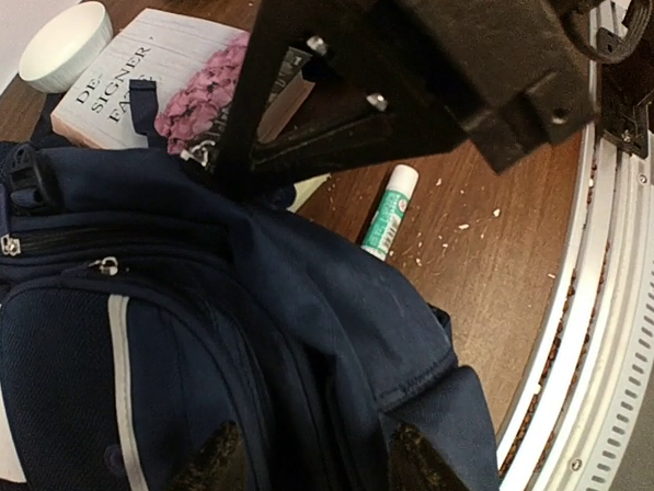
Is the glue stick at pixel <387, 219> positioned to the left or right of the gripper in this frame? Right
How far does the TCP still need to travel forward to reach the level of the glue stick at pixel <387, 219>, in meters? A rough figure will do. 0.18 m
